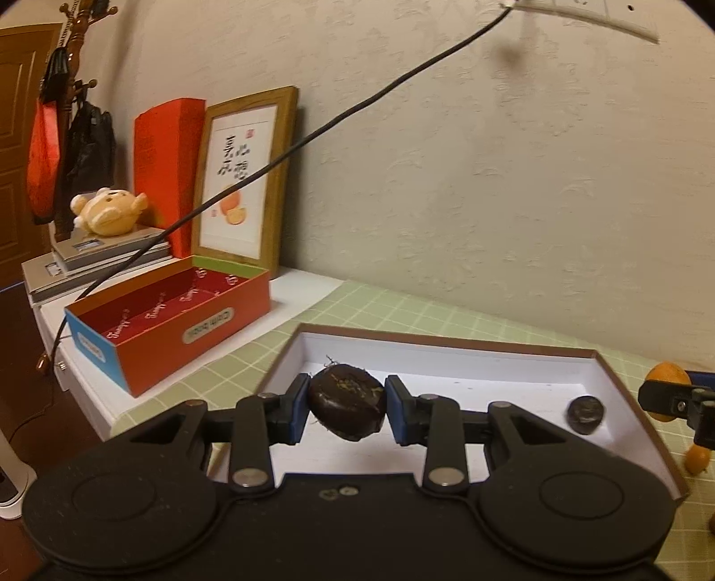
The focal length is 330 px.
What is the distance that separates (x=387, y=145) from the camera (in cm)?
48.5

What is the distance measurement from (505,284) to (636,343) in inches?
9.82

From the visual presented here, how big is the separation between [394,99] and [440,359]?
397mm

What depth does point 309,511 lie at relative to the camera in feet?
0.17

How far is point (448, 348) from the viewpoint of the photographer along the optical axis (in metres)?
0.32

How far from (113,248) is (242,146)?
34.4 centimetres

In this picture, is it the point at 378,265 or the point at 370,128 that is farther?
the point at 378,265

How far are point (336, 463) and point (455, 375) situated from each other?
161 millimetres

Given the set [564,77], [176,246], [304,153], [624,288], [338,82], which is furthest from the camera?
[176,246]

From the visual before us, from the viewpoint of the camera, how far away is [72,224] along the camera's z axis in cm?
79.6

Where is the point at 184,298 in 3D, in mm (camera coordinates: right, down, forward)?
(-265, -8, 482)

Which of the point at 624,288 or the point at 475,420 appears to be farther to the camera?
the point at 624,288

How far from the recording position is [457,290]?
0.51m

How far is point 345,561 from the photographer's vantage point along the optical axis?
0.04 metres

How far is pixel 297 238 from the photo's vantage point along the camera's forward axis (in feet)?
2.07

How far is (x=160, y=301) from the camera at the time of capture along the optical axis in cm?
45.5

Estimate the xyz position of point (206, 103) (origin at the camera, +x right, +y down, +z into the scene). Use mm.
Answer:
(-347, -477, 633)

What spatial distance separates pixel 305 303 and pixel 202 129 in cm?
48.3

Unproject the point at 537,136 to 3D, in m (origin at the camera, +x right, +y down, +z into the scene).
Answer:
(0.260, -0.233, 0.369)

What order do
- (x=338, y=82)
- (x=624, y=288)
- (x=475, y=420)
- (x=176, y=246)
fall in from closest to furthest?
1. (x=475, y=420)
2. (x=624, y=288)
3. (x=338, y=82)
4. (x=176, y=246)

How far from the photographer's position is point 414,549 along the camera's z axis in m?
0.04

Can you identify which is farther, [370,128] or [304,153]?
[304,153]

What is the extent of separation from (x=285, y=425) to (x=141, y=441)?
1.88 inches
